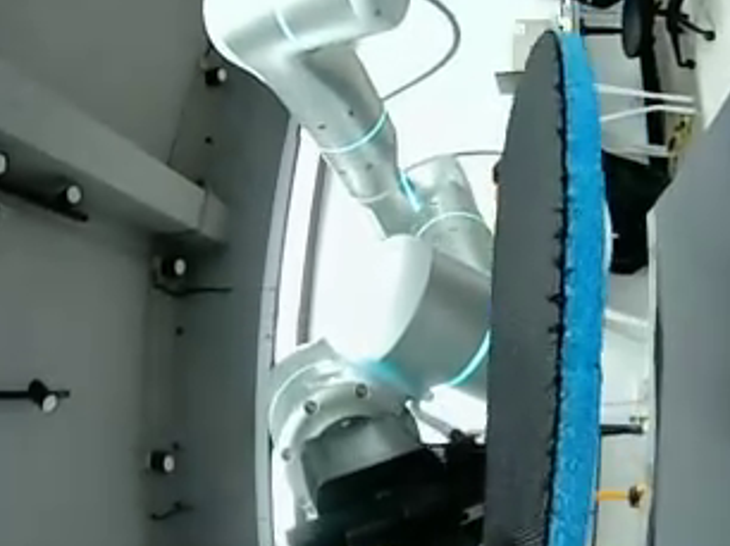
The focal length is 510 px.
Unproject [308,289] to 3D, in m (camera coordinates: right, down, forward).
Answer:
(-0.403, 0.110, 3.605)

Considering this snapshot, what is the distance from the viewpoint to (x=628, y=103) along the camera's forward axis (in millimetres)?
2948

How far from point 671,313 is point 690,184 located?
227 mm

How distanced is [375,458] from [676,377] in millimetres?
671

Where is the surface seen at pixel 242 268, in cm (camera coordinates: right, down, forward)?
(-84.4, -5.4, 338.9)

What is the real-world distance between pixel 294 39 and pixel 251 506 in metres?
3.223

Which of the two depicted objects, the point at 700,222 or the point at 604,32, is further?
the point at 604,32

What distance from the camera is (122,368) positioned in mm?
2792

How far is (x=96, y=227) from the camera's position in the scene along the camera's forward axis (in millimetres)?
2593

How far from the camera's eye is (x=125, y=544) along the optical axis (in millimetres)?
2538

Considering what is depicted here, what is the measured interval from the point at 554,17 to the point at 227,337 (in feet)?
11.214

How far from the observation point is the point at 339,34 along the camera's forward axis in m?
0.412

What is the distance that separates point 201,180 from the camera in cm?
357.3

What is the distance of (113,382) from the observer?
2697mm

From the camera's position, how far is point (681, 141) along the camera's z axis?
264.5 centimetres

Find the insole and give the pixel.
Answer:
(540, 308)

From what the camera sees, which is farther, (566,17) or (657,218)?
(566,17)

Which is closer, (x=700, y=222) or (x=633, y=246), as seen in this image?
(x=700, y=222)
